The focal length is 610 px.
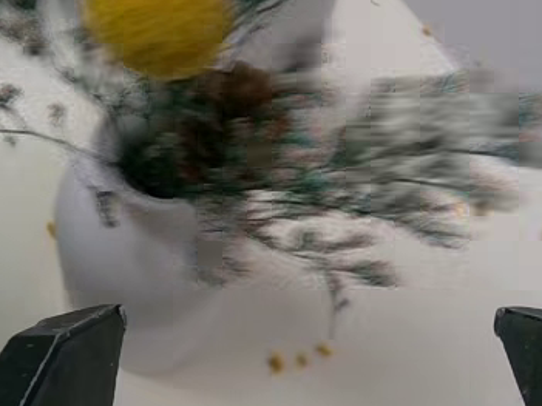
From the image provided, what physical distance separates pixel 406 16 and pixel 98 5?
42.5cm

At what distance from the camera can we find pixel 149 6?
11.0cm

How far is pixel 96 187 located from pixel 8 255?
0.480 feet

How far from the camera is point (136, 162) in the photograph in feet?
0.644

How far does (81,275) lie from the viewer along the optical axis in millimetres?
231

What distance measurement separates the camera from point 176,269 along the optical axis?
209mm

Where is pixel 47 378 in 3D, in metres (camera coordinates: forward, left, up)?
(0.068, 0.026, -0.020)

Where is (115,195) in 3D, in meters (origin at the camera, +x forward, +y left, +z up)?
(0.196, 0.050, 0.002)

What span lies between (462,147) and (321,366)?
196 millimetres

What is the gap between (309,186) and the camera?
176 millimetres

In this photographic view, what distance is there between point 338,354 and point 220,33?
249 mm

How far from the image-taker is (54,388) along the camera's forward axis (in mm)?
70

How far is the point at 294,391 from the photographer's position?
1.037 feet

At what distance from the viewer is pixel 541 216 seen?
432 millimetres

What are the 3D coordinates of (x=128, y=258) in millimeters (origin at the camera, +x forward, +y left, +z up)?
(207, 48, -19)

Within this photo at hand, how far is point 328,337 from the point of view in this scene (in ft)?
1.100
